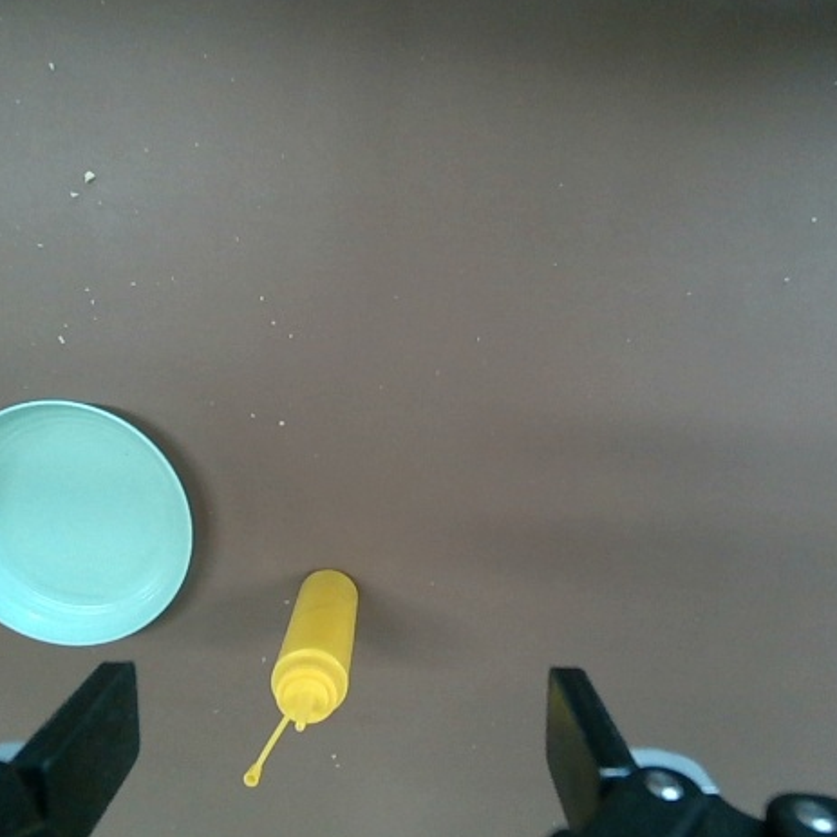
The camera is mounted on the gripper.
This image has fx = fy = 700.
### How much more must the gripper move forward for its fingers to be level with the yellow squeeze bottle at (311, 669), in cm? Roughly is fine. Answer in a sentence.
The forward offset of the yellow squeeze bottle at (311, 669) from the gripper's fingertips along the gripper's axis is 25 cm.

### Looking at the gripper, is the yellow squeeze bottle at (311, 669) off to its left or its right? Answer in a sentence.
To center on the yellow squeeze bottle at (311, 669), the arm must translate left.

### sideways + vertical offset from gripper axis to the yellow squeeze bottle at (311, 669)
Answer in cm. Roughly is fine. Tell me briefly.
Shift 4 cm left and 12 cm down.

